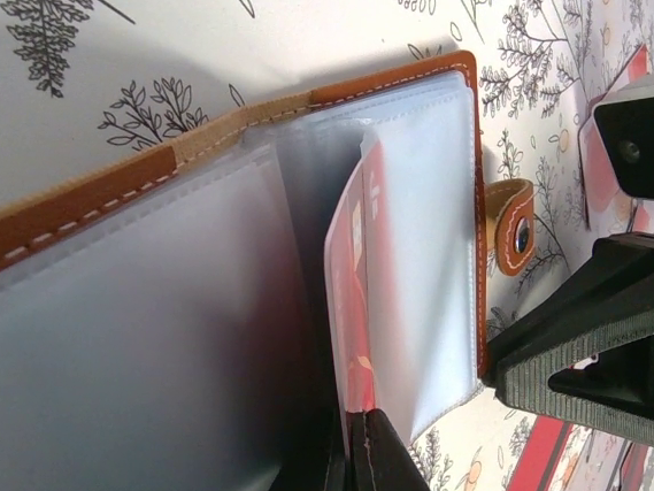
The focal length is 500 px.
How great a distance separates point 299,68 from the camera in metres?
0.099

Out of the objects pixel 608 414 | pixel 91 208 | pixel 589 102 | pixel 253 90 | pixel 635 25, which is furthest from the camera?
pixel 635 25

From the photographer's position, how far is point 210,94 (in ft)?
0.285

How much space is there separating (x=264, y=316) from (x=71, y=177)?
0.038 metres

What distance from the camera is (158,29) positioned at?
7.9 centimetres

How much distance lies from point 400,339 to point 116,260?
0.072 m

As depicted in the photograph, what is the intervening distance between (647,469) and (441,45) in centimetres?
48.4

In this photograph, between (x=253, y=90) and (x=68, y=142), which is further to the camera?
(x=253, y=90)

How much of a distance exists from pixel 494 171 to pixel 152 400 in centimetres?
12.5

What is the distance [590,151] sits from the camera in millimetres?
212

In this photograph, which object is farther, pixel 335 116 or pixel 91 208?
pixel 335 116

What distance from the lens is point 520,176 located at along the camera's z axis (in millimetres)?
172

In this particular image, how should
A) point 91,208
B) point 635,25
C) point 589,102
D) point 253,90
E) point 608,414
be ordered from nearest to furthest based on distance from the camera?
1. point 91,208
2. point 253,90
3. point 608,414
4. point 589,102
5. point 635,25

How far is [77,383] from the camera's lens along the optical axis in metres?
0.071

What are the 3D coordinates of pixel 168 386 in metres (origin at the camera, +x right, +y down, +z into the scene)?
(-0.025, 0.022, 0.079)

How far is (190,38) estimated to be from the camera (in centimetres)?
8.3

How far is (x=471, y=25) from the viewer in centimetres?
13.7

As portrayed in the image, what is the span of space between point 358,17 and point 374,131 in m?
0.028

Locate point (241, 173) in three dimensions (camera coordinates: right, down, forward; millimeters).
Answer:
(-14, -12, 82)

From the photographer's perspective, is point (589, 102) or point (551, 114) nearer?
point (551, 114)

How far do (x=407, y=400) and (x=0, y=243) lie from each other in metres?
0.099

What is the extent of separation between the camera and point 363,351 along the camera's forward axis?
0.099 metres

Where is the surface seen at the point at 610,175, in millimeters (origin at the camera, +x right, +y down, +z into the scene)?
(135, -33, 232)
